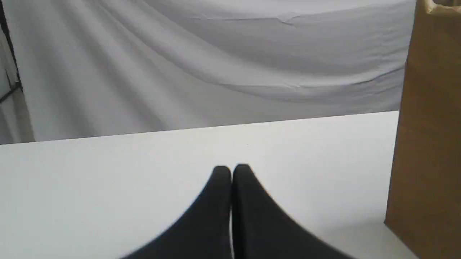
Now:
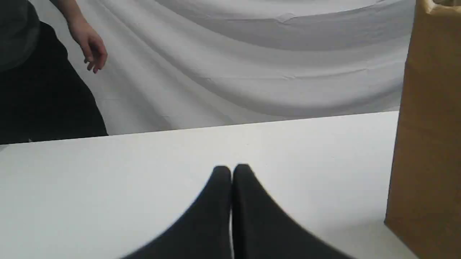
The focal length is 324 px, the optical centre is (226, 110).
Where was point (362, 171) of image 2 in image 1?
[362, 171]
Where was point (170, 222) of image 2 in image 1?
[169, 222]
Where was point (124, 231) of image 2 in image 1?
[123, 231]
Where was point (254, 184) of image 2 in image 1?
on the gripper
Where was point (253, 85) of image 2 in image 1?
[252, 85]
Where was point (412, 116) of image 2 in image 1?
[412, 116]
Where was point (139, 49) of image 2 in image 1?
[137, 48]
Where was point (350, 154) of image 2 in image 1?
[349, 154]
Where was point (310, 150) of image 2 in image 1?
[309, 150]
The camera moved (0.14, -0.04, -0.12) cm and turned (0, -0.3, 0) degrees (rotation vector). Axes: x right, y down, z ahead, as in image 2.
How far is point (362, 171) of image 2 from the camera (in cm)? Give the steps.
Same point in image 1: (362, 171)
Lens distortion: small
Corrected for the turn = (362, 171) rotated by (0, 0.3, 0) degrees = (364, 171)
Shift in x = 364 - 362 = 2 px, too small to triangulate
Depth by eye: about 49.9 cm
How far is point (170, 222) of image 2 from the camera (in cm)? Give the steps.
Same point in image 1: (169, 222)
Lens distortion: small
Corrected for the turn = (169, 222) rotated by (0, 0.3, 0) degrees = (171, 222)
Shift in x = 171 - 170 = 1 px, too small to triangulate
Depth by eye: about 43.3 cm
